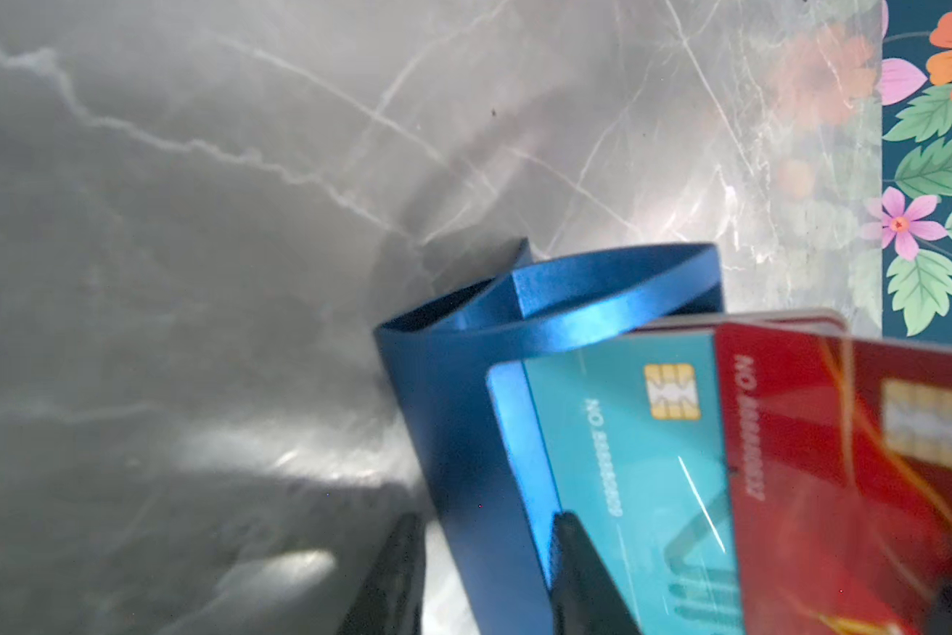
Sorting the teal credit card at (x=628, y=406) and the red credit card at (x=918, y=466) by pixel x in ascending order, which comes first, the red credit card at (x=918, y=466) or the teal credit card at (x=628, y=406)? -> the teal credit card
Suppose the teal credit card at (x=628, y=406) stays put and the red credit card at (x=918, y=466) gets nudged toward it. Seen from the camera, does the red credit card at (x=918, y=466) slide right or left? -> left
